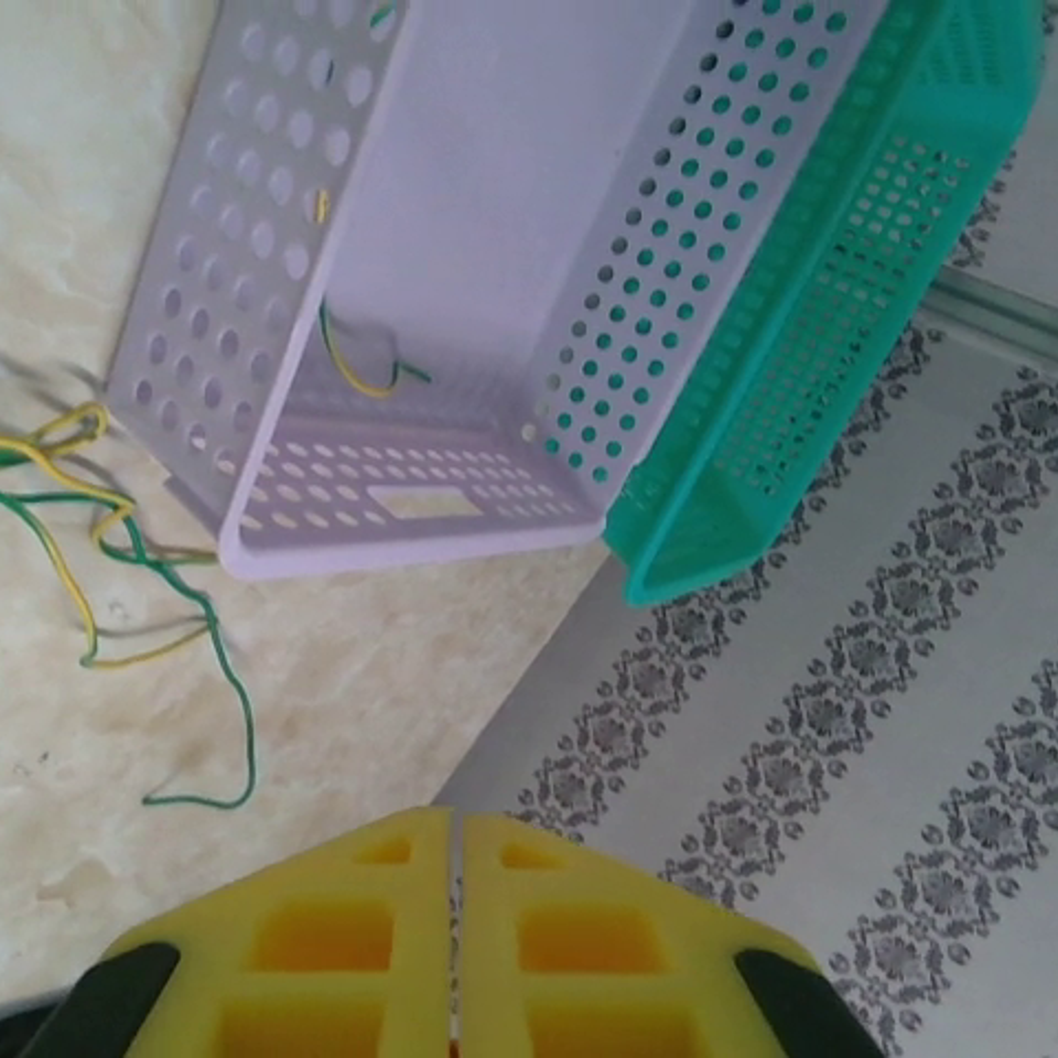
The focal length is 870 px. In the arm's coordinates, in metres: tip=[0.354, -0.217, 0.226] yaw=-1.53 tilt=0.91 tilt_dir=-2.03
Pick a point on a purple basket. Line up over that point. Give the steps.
Purple basket: at (419, 474)
Spot straight below the gripper: left of the image
Offset right in the image ≈ 0.160 m
Offset up in the image ≈ -0.166 m
Image right, in the arm's axes = (cos(yaw), sin(yaw)) = (cos(-1.53), sin(-1.53)) = (0.041, -0.999)
Image up, in the arm's axes = (-sin(yaw), cos(yaw)) = (0.999, 0.041)
Move = offset right × image right + offset up × image up = 0.160 × (0.041, -0.999) + (-0.166) × (0.999, 0.041) = (-0.159, -0.167) m
Target = tip + move = (0.354, -0.217) + (-0.159, -0.167) = (0.195, -0.384) m
Distance to move = √((-0.159)² + (-0.167)²) = 0.231 m
Already lined up (within 0.02 m)? 0.231 ≥ 0.02, so no
